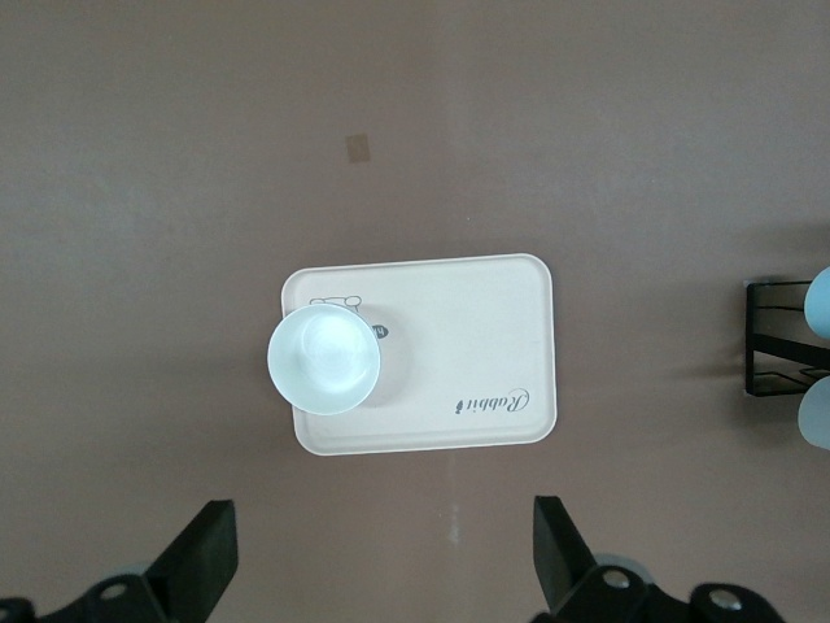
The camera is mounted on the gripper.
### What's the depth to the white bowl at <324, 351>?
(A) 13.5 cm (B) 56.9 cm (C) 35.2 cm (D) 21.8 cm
B

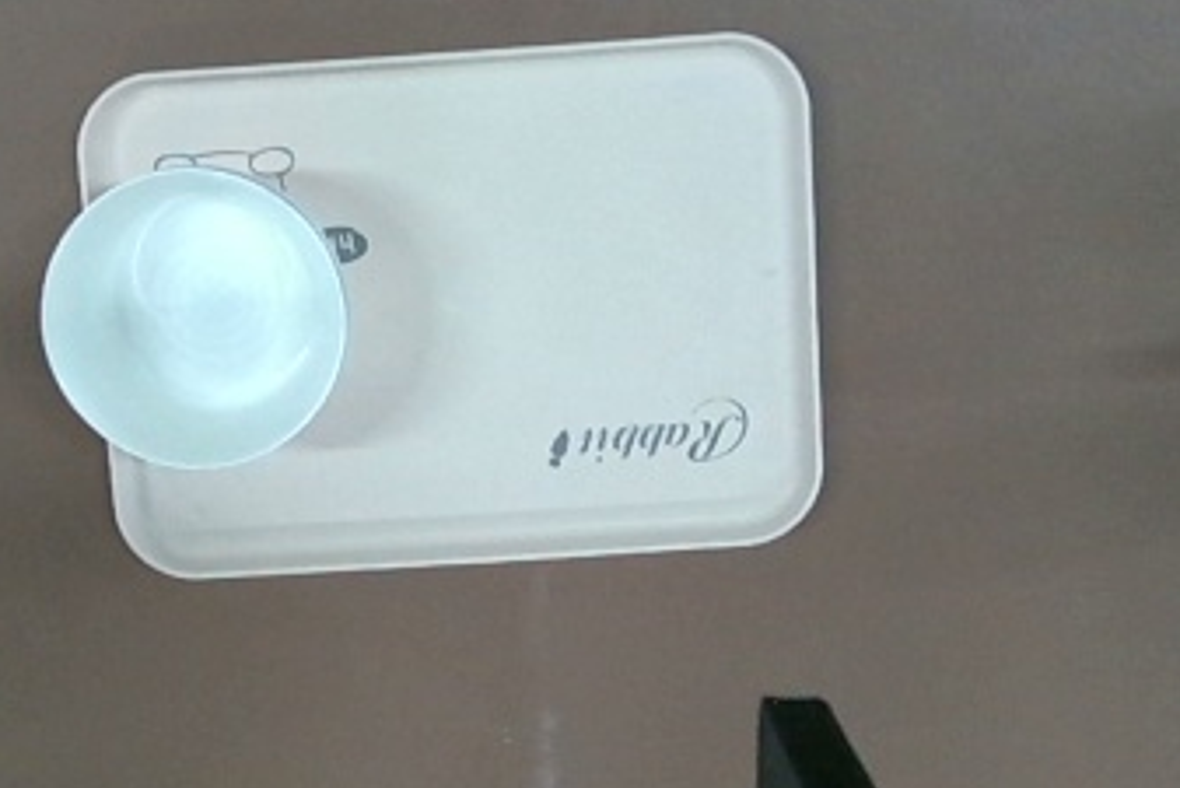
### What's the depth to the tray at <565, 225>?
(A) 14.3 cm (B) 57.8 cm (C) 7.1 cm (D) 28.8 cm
B

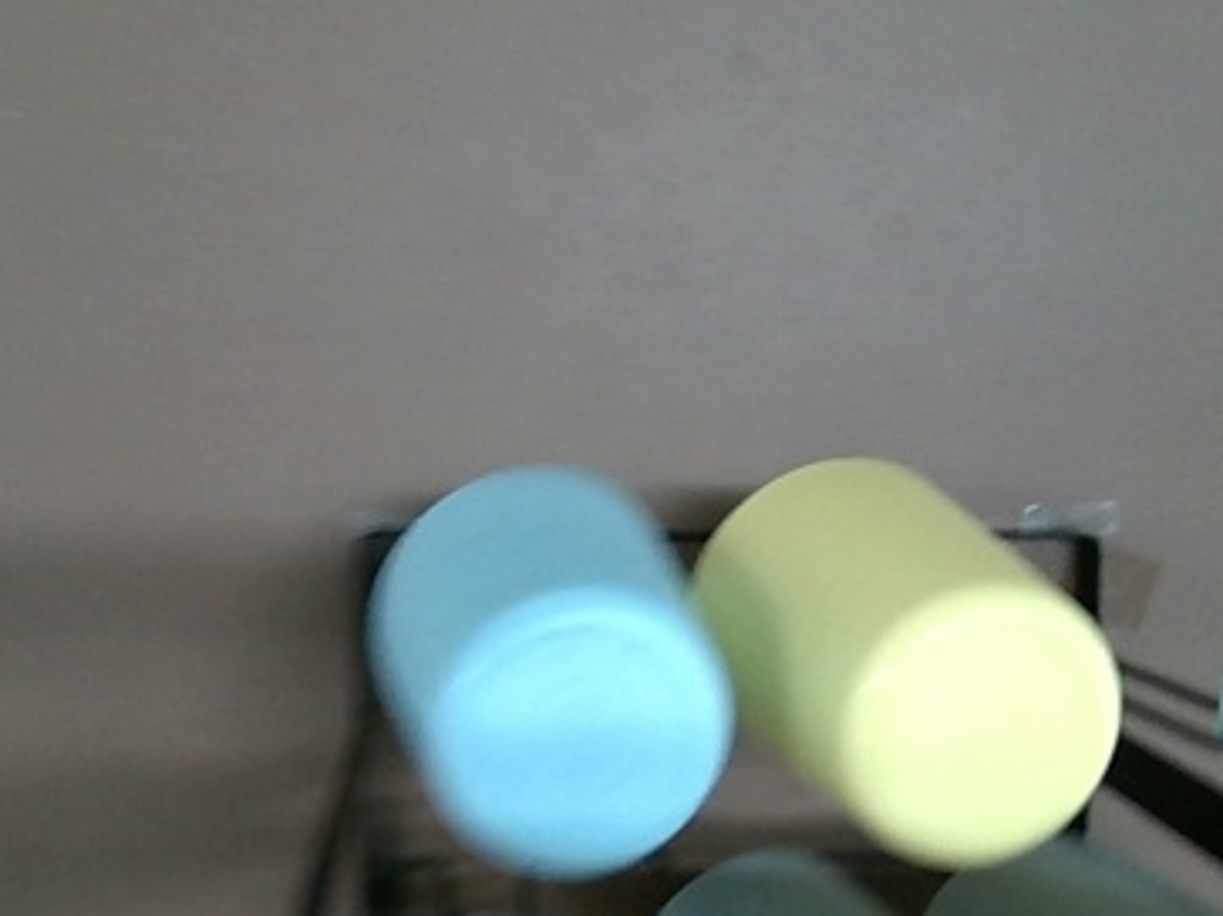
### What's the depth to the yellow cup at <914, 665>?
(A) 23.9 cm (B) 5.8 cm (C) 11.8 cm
A

